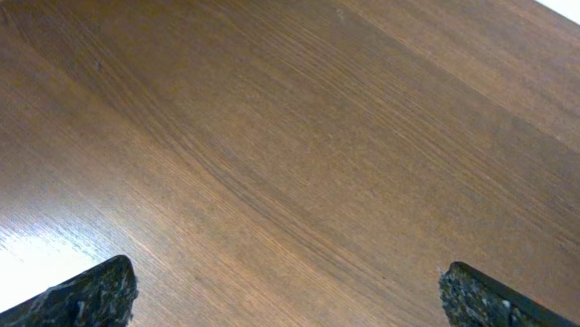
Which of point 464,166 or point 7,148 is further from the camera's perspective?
point 7,148

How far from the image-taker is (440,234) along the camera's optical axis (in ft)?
1.15

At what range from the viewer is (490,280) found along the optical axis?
0.260 feet

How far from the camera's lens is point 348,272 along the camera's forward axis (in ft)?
1.14

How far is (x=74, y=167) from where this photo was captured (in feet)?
1.26

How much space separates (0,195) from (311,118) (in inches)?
14.78

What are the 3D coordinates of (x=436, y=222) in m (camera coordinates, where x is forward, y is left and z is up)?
(0.353, -0.162, -0.065)

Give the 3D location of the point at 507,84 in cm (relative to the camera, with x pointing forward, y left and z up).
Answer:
(37.9, -26.1, 9.4)

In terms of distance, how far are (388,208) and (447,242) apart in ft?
0.24

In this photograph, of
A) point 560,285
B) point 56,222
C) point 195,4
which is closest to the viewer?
point 560,285

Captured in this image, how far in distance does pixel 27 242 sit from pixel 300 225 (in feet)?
1.02

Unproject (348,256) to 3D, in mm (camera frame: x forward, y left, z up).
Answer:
(351, -64, -101)

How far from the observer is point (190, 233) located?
36.4cm

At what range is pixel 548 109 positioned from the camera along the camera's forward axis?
1.218 ft

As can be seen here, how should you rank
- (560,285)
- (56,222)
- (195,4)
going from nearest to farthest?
(560,285), (56,222), (195,4)

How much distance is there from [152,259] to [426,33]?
0.42 m

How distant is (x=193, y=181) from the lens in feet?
1.23

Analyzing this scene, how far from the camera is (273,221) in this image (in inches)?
14.25

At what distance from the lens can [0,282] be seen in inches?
14.30

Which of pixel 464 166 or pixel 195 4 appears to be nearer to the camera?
pixel 464 166

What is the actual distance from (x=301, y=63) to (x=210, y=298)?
0.949 feet

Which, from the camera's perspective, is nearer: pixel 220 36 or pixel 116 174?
pixel 116 174

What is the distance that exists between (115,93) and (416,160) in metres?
0.37
